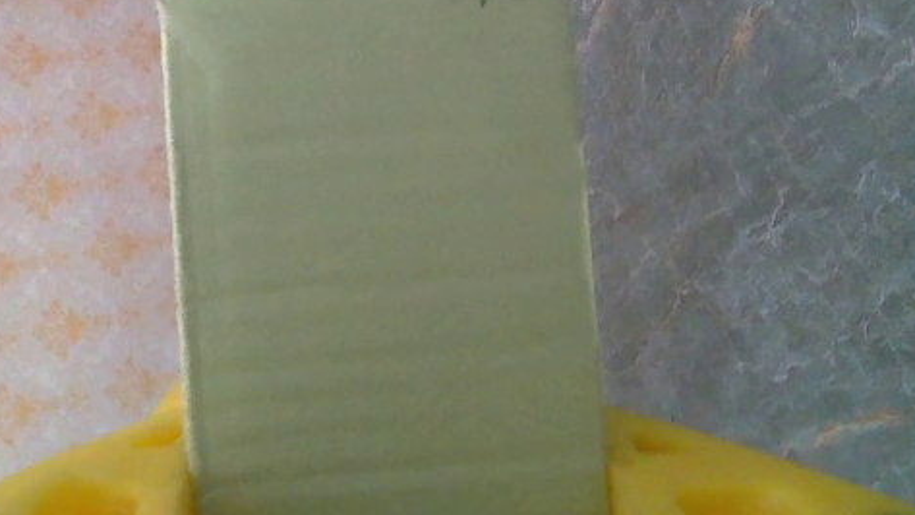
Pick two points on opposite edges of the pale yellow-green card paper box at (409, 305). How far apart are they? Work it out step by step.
True span: about 3.9 cm
Edges: (182, 319), (591, 294)
Apparent span = sqrt((591 - 182)^2 + (319 - 294)^2) = 410 px
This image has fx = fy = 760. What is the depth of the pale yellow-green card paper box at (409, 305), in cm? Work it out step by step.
Distance = focal length * true span / apparent span = 760 * 3.9 / 410 = 7.2 cm
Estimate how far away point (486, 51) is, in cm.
7.3
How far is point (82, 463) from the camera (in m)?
0.07
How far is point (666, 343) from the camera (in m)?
0.44
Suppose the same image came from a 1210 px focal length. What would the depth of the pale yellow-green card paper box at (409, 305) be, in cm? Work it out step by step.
Distance = focal length * true span / apparent span = 1210 * 3.9 / 410 = 11.5 cm
